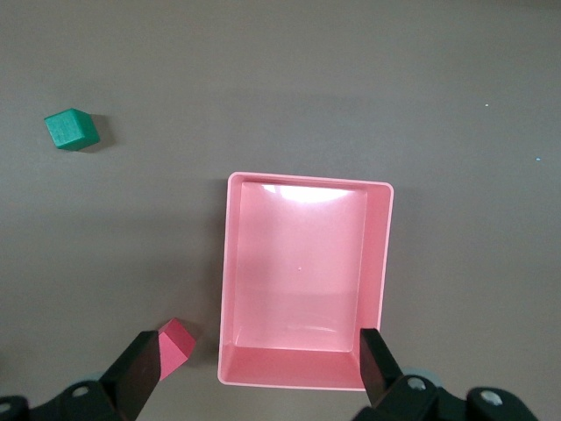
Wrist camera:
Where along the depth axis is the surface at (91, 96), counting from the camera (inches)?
About 22.1 inches.
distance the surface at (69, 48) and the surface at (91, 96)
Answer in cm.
About 8.2 centimeters.
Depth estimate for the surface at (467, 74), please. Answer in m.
About 0.573 meters.
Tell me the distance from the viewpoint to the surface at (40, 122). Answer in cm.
About 56.3 centimeters.
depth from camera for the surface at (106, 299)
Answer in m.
About 0.592 meters.
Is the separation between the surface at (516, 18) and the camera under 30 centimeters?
No.
